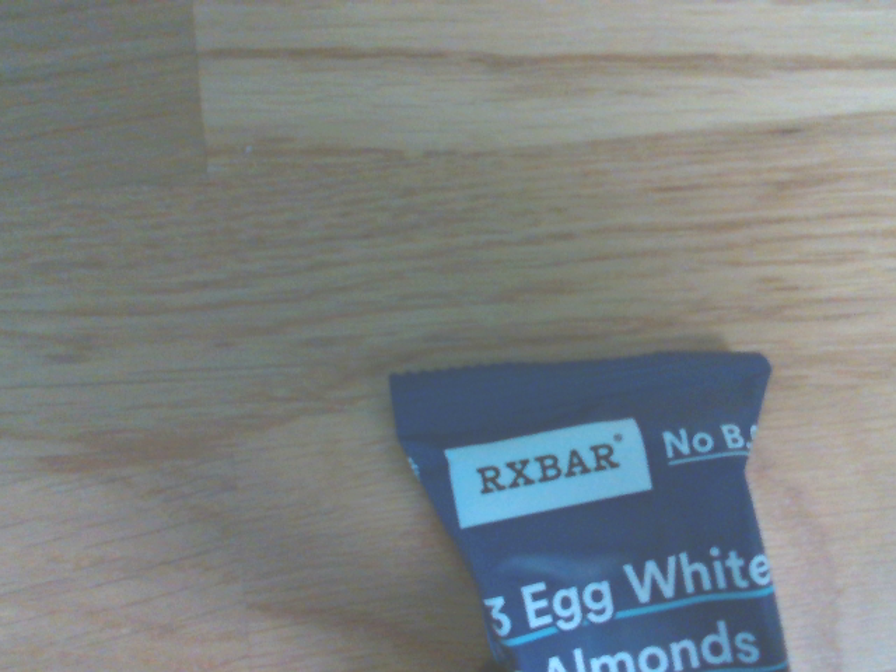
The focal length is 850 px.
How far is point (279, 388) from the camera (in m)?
0.16
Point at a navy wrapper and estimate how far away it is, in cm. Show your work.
Pixel: (616, 520)
Endpoints: (447, 530), (754, 510)
Size in pixels = √((754 - 447)² + (530 - 510)²) = 308 px
Physical size ≈ 5.2 cm
Distance = focal length × physical size / size in pixels = 850 × 5.2 / 308 = 14.4 cm
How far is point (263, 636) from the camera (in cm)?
15.2
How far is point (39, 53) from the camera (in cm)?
16.1
